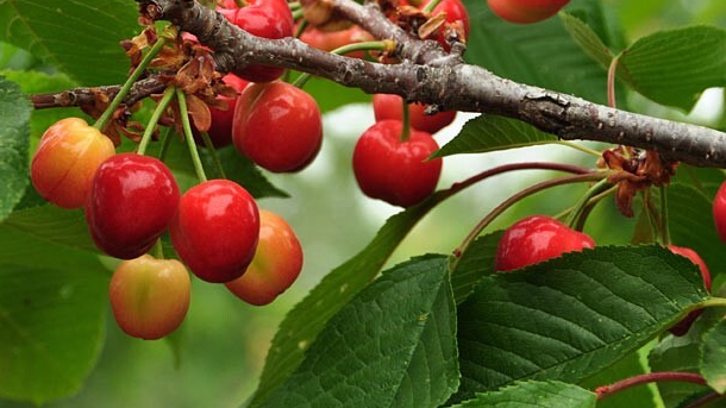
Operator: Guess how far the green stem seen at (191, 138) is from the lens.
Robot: About 0.347 m.
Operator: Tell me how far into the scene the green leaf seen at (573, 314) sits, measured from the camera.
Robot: About 0.348 m.
